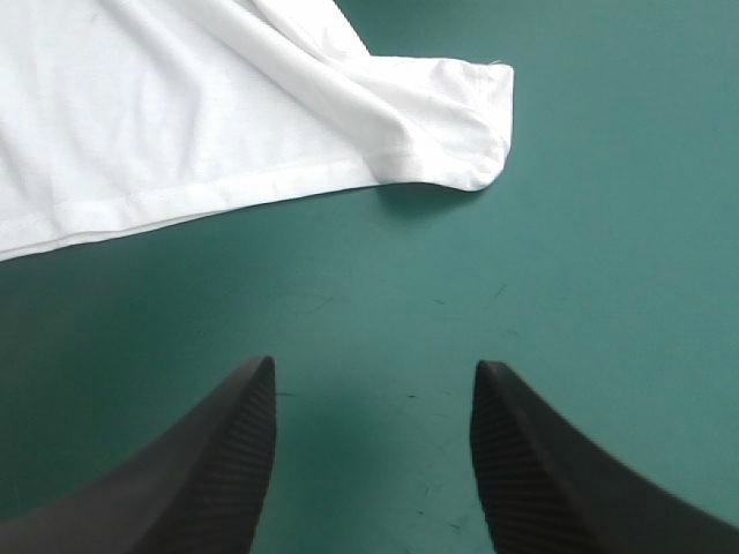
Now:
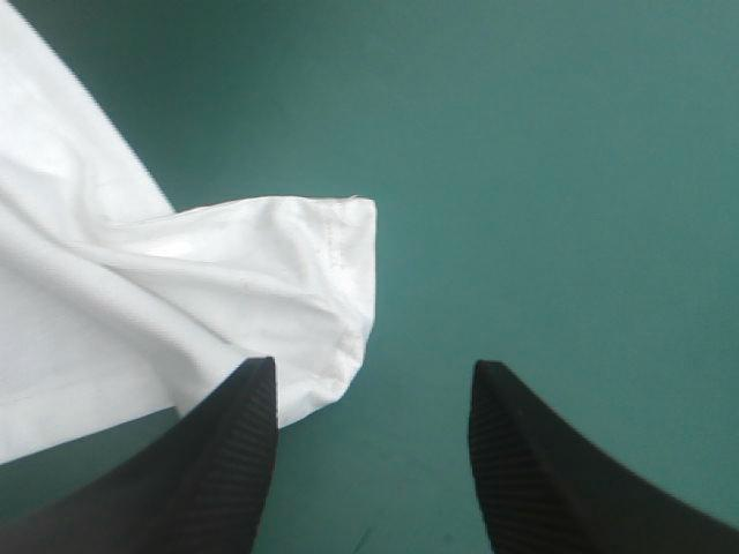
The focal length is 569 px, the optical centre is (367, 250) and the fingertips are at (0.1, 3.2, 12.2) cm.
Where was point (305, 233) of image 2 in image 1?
[464, 83]
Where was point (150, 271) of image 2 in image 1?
[370, 82]
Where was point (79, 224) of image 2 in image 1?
[327, 51]
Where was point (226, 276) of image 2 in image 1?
[418, 91]
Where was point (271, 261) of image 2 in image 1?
[445, 90]
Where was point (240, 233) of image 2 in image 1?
[423, 74]
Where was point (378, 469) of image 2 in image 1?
[513, 240]
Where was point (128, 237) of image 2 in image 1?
[356, 62]
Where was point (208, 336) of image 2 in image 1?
[408, 122]
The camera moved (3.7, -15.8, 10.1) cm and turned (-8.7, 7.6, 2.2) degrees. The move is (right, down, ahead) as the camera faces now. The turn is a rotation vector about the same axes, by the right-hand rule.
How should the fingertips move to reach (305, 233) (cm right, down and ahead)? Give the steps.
In image 1: (464, 83)
Lens distortion: small
Corrected for the turn = (464, 83) rotated by (8.7, -7.6, -2.2) degrees = (382, -15)
Shift in y = -15 - 233 = -248 px
Pixels from centre = -15 - 250 = -265 px
Depth = (focal length · move down - pixels from centre · move ahead) / shift = (569 · (-15.8) - (-265) · 10.1) / (-248) = (-8990.2 - (-2676.5)) / (-248) = -6313.7 / (-248) = 25.5 cm
Right of the camera = (x - centre x) · depth / focal length = (305 - 367) · 25.5 / 569 = -2.8 cm
Down from the camera = (y - centre y) · depth / focal length = (233 - 250) · 25.5 / 569 = -0.8 cm
Offset = (right, down, depth) - fingertips = (-2.8, -0.8, 25.5) - (0.1, 3.2, 12.2) = (-2.9, -4.0, 13.3) cm
If I closed now, would that point be between the fingertips? no
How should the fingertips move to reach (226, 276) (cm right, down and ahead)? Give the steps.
In image 1: (418, 91)
Lens distortion: small
Corrected for the turn = (418, 91) rotated by (8.7, -7.6, -2.2) degrees = (335, -7)
Shift in y = -7 - 276 = -283 px
Pixels from centre = -7 - 250 = -257 px
Depth = (focal length · move down - pixels from centre · move ahead) / shift = (569 · (-15.8) - (-257) · 10.1) / (-283) = (-8990.2 - (-2595.7)) / (-283) = -6394.5 / (-283) = 22.6 cm
Right of the camera = (x - centre x) · depth / focal length = (226 - 367) · 22.6 / 569 = -5.6 cm
Down from the camera = (y - centre y) · depth / focal length = (276 - 250) · 22.6 / 569 = 1.0 cm
Offset = (right, down, depth) - fingertips = (-5.6, 1.0, 22.6) - (0.1, 3.2, 12.2) = (-5.7, -2.2, 10.4) cm
If I closed now, would that point be between the fingertips? no
